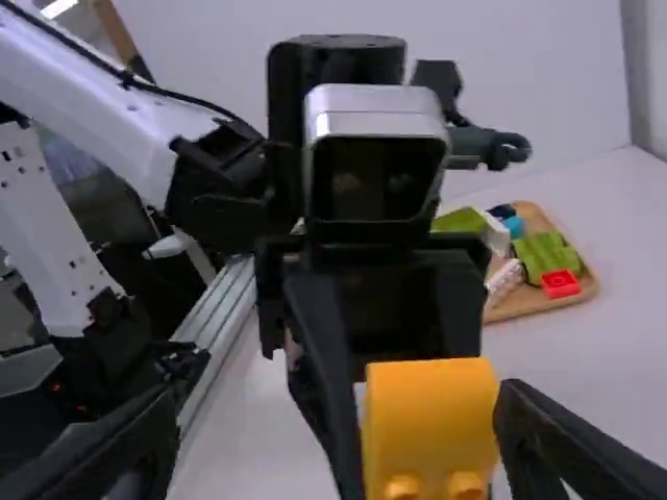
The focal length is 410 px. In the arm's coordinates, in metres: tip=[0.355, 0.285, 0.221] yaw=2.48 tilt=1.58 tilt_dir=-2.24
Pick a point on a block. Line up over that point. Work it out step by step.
Block: at (431, 422)
Spot straight below the gripper: (365, 457)
Offset right in the image ≈ 0.019 m
Offset up in the image ≈ 0.000 m
Image right, in the arm's axes = (cos(yaw), sin(yaw)) = (cos(2.48), sin(2.48)) = (-0.789, 0.614)
Image up, in the arm's axes = (-sin(yaw), cos(yaw)) = (-0.614, -0.789)
Move = offset right × image right + offset up × image up = 0.019 × (-0.789, 0.614) + 0.000 × (-0.614, -0.789) = (-0.015, 0.012) m
Target = tip + move = (0.355, 0.285) + (-0.015, 0.012) = (0.340, 0.297) m
Length of the move = √((-0.015)² + 0.012²) = 0.019 m
Already lined up (within 0.02 m)? 0.019 < 0.02, so yes
